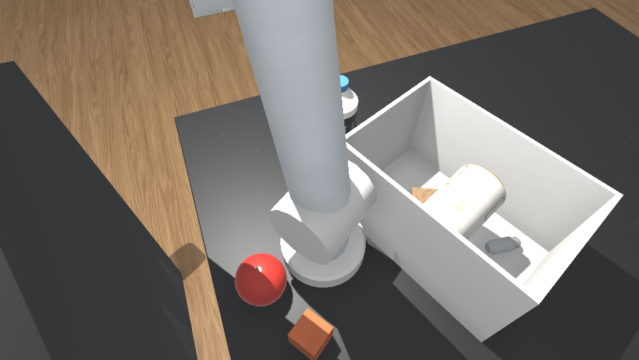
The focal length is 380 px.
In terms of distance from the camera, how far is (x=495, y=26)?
217.2 cm

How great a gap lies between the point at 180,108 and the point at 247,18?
64.42 inches

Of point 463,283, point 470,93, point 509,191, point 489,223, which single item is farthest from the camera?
point 470,93

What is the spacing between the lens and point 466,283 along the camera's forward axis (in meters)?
0.469

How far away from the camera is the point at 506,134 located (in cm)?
53.8

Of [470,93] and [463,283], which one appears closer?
[463,283]

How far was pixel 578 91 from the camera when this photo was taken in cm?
82.4

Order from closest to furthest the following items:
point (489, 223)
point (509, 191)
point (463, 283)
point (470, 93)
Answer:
point (463, 283), point (509, 191), point (489, 223), point (470, 93)

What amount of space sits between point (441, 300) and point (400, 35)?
1.879 m

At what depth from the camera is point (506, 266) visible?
58.7 cm

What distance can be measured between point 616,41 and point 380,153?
752 millimetres

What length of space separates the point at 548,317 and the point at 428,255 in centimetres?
21.4

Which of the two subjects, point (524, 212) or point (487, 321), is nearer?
point (487, 321)

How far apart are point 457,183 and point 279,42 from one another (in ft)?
1.073

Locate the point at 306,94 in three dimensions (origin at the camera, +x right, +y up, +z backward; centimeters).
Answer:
(-1.1, 7.3, -32.2)

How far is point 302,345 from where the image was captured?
1.586ft

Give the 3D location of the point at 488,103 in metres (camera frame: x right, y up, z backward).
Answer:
(0.360, 0.163, -0.802)

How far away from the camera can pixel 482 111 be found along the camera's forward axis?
549 mm

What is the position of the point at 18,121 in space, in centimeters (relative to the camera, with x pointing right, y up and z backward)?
(-43.9, 8.5, -55.2)

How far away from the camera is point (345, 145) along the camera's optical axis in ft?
1.343

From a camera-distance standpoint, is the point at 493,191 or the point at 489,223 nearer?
the point at 493,191

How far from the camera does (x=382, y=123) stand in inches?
22.40

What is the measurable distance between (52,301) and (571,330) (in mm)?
709
